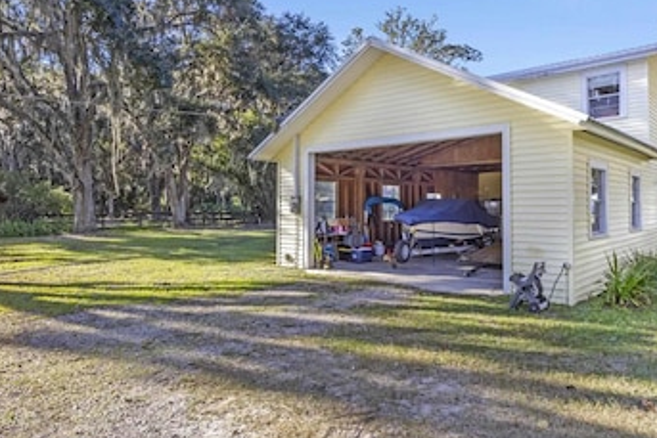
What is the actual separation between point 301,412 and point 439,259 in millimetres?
9529

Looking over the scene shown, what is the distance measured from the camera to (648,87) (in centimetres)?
1103

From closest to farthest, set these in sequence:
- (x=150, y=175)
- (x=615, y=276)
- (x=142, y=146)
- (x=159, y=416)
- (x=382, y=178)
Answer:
(x=159, y=416), (x=615, y=276), (x=382, y=178), (x=142, y=146), (x=150, y=175)

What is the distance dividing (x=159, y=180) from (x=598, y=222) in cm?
3384

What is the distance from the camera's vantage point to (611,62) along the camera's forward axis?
11.2 meters

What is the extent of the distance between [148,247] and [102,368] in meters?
13.4

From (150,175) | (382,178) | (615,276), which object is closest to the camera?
(615,276)

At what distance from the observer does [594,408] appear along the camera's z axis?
3930mm

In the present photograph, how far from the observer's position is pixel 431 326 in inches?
263

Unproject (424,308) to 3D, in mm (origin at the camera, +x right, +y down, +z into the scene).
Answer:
(1403, 1265, 7642)

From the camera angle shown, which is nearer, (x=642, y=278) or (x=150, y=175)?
(x=642, y=278)

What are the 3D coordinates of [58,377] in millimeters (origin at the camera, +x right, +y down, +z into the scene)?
(-2362, 1419, 5467)

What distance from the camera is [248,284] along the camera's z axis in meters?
10.4

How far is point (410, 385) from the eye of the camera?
4.69 meters

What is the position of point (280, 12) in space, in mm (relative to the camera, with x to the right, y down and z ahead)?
(-2463, -11749, 31169)

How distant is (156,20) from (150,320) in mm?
17250

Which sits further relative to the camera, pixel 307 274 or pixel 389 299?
pixel 307 274

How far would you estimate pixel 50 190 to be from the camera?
3090cm

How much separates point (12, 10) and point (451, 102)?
14.0 m

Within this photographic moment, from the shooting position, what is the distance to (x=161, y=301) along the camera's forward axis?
9016 mm

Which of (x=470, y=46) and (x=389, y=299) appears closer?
(x=389, y=299)

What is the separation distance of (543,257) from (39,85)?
24395 millimetres

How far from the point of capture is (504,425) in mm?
3783
